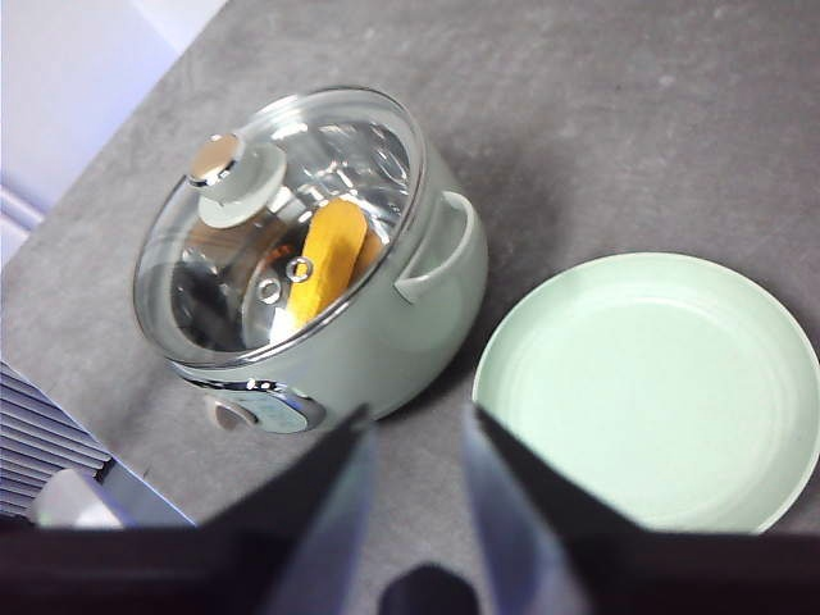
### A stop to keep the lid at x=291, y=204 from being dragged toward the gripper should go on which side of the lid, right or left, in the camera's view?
Right.

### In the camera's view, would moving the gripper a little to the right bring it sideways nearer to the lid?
No.

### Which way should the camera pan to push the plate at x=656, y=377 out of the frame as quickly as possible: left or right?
Left.

